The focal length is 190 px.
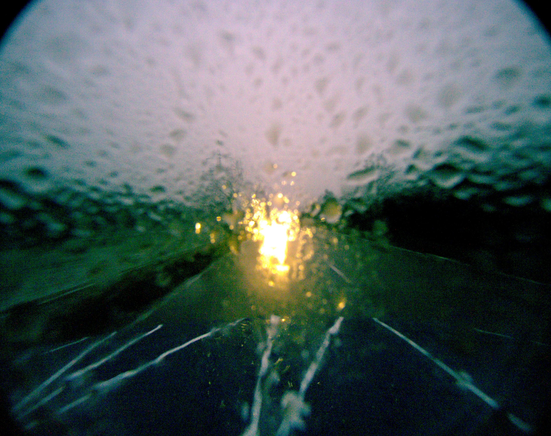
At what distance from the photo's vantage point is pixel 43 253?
31.8 m

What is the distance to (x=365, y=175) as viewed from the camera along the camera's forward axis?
30099 millimetres

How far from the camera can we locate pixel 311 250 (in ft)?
31.9

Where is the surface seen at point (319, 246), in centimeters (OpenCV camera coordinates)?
(240, 149, 1082)

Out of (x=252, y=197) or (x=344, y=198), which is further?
(x=252, y=197)

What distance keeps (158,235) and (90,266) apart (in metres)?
47.3

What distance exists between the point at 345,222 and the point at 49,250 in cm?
5210

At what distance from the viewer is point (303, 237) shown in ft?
50.8

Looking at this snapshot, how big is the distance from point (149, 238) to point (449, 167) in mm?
64233

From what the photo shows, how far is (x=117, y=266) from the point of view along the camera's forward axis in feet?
63.5

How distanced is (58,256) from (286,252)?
123 ft

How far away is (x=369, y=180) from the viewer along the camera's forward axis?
101ft

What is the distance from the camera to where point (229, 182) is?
25.9 metres

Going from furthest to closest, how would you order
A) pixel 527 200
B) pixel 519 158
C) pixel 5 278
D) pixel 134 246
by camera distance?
1. pixel 134 246
2. pixel 5 278
3. pixel 519 158
4. pixel 527 200

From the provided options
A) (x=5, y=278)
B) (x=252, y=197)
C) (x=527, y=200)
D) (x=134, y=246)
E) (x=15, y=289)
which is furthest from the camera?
(x=252, y=197)

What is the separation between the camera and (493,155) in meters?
11.0

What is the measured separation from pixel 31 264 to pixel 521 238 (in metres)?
40.9

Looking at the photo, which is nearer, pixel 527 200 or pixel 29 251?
pixel 527 200

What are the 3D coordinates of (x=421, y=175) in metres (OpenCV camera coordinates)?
(11.06, -3.39, 14.75)

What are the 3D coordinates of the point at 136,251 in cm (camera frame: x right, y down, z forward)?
(-2117, 480, 2929)

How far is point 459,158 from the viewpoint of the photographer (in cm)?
1157

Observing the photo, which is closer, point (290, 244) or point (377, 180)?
point (290, 244)

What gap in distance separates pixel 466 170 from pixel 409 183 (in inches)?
181
